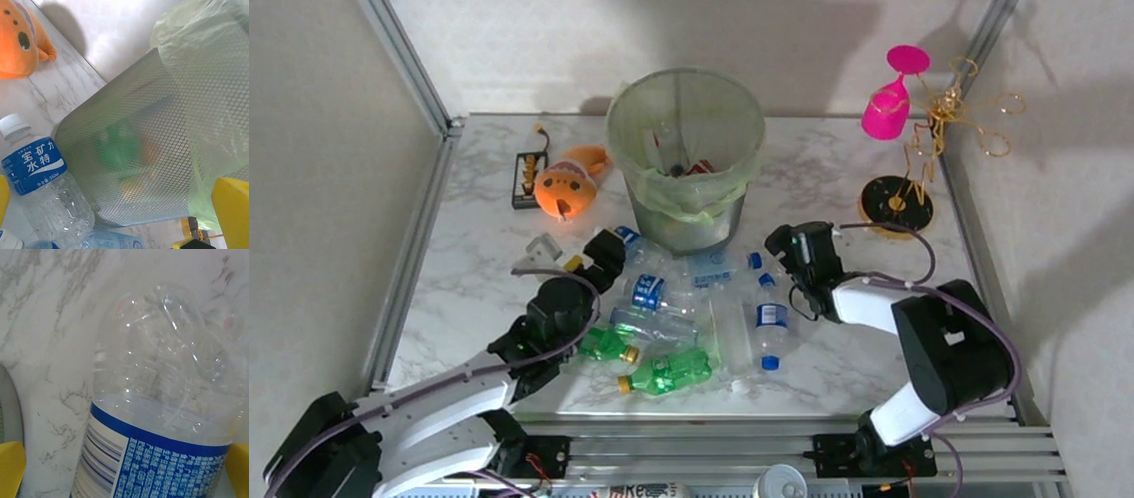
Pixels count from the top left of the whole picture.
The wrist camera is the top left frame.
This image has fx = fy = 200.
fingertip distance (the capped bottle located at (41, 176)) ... 14.2 cm
